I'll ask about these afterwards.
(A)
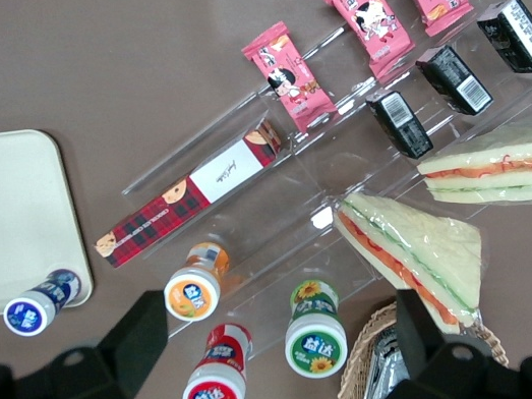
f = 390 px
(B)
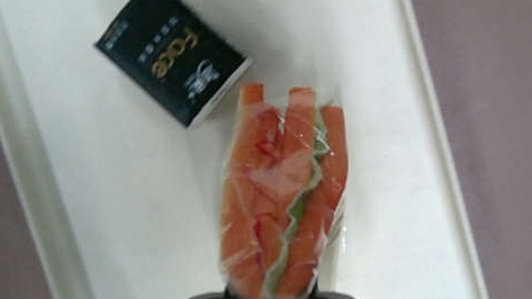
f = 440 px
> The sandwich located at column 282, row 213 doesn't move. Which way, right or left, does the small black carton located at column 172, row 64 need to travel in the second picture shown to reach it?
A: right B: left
A
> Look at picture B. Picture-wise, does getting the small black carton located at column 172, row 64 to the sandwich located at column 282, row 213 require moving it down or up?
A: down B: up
A
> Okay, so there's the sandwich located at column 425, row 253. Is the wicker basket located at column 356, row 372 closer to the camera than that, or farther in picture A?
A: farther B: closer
A
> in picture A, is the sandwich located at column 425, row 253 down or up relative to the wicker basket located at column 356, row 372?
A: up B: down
A
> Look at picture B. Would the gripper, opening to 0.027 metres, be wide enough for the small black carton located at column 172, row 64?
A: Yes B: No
B
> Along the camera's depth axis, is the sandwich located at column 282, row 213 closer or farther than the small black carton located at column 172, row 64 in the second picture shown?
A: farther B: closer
B
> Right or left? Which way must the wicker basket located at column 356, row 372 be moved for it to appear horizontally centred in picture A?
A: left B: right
A
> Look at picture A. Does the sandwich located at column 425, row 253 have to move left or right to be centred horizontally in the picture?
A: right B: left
B
